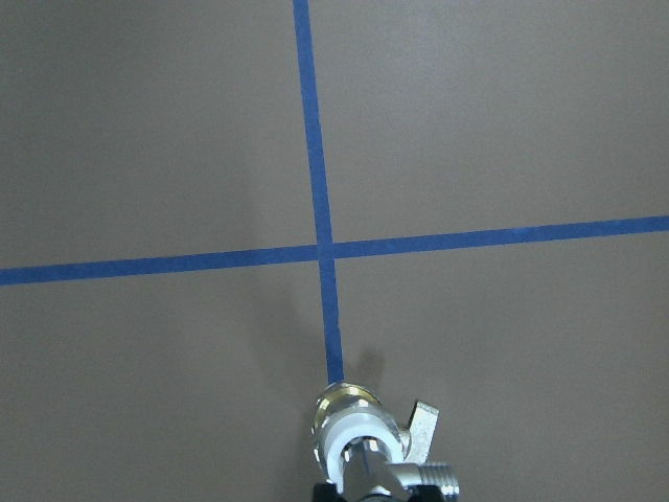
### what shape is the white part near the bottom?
round, like a ring

### What's the depth to the surface at (429, 134) in cm? Use a full sentence.
The picture puts the surface at (429, 134) at a depth of 31.1cm.

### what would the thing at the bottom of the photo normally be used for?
it looks like a tap or valve, which is used to turn a flow of water on and off.

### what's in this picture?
a plain grey-brown surface with blue lines crossing on it, and a shiny metal fitting that looks like a tap or valve at the bottom.

### How far back from the lens is the surface at (330, 173) in cm? Use a full sentence.
The z-distance from the camera to the surface at (330, 173) is 30.6cm.

### If I'm looking through this camera, how far away is the point @ (367, 476) in cm? Use a full sentence.
From the lens, the point @ (367, 476) is about 16.6cm away.

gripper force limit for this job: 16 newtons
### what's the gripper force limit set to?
16 newtons

